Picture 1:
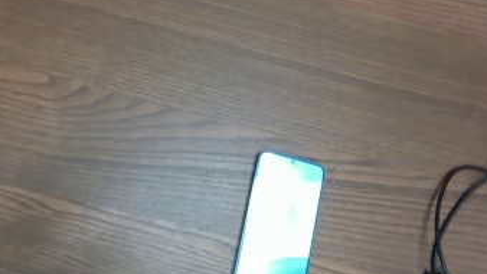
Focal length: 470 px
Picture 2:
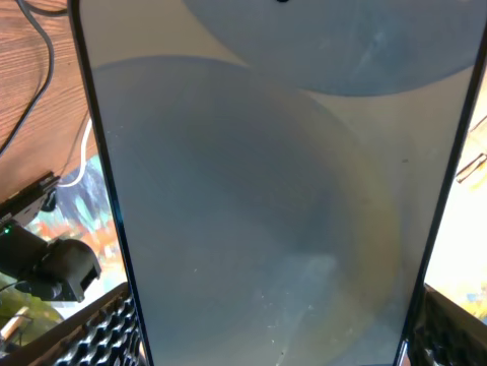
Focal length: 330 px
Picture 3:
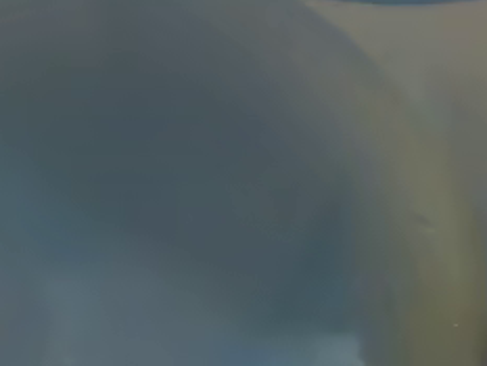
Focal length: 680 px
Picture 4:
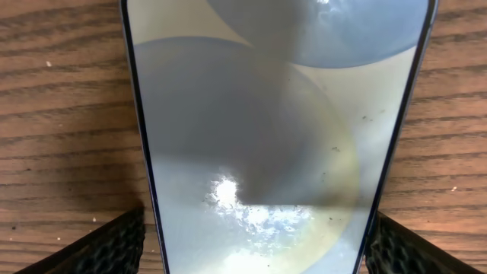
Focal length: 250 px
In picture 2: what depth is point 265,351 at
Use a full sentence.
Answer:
Point 265,351 sits 9.8 centimetres from the camera.
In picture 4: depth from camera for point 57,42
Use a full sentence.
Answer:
Judging by eye, point 57,42 is 6.9 centimetres from the camera.
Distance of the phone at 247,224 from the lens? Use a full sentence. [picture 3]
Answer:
Along the camera's viewing axis, the phone at 247,224 is 7.3 centimetres out.
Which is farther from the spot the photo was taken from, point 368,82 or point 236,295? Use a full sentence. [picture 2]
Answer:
Out of point 368,82 and point 236,295, the one further from the camera is point 236,295.
